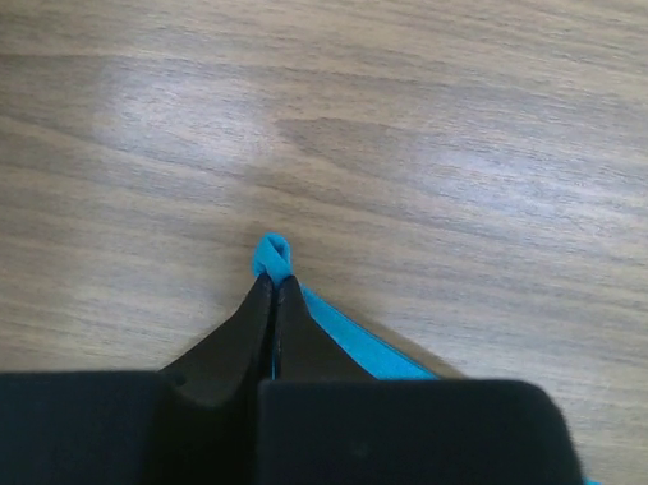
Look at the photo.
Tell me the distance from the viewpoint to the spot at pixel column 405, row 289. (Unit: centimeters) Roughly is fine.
16 cm

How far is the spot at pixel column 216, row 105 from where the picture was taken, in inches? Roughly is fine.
6 in

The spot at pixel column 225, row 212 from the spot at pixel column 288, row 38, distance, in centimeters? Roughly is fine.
5 cm

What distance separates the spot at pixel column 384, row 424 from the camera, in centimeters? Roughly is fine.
3 cm

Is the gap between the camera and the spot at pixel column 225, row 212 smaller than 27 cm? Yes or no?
yes

